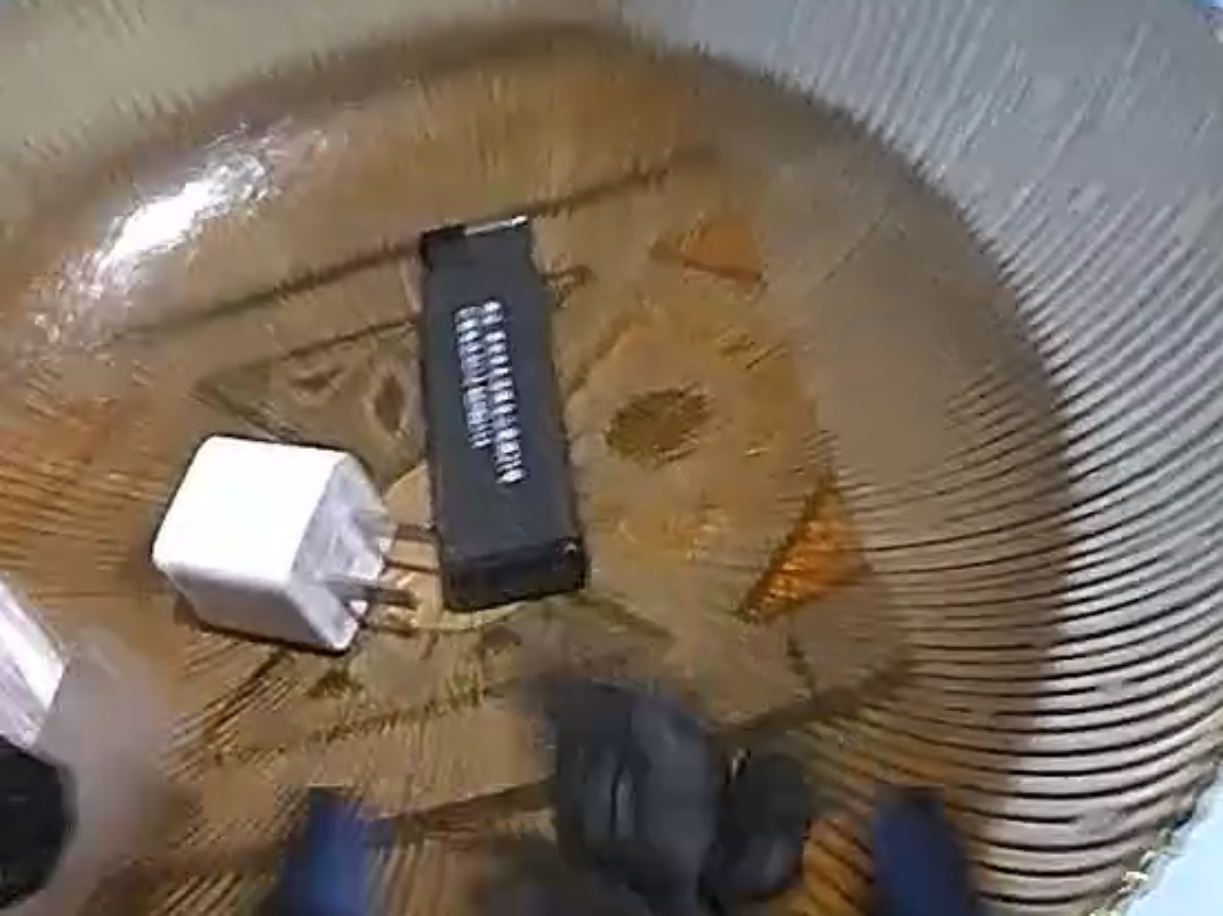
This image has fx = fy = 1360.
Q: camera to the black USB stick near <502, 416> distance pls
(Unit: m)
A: 0.237 meters
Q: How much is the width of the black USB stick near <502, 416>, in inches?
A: 1.0 inches
